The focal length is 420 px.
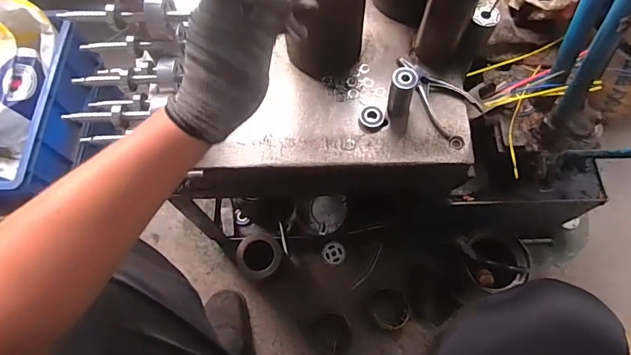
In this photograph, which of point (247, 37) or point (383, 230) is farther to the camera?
point (383, 230)

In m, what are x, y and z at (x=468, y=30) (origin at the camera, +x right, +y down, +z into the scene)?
(0.211, -0.204, 0.577)

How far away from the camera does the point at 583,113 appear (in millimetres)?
683

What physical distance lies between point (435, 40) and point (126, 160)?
0.448 m

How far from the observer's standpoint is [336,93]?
0.609 m

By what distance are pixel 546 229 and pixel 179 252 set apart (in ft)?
2.711

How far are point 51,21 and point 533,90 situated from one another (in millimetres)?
916

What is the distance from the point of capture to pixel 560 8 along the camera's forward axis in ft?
2.192

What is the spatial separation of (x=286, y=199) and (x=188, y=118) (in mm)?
615

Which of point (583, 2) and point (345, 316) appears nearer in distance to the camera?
point (583, 2)

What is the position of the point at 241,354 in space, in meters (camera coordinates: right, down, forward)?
(-0.145, 0.347, 0.855)

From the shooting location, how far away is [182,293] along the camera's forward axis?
1.893 ft

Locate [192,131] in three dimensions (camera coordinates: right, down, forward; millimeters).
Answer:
(-102, -38, 352)

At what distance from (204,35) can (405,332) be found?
0.764 m

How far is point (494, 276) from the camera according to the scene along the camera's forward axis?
2.535 ft

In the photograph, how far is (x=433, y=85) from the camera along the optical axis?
60.4 centimetres

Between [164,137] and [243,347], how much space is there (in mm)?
640

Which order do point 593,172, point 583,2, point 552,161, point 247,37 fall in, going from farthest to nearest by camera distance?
1. point 593,172
2. point 552,161
3. point 583,2
4. point 247,37

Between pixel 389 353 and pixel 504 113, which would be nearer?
pixel 504 113

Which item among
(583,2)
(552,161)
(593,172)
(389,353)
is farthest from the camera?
(389,353)

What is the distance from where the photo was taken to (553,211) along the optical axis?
929 mm

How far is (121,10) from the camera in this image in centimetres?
50.6

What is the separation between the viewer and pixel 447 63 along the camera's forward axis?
0.618 meters
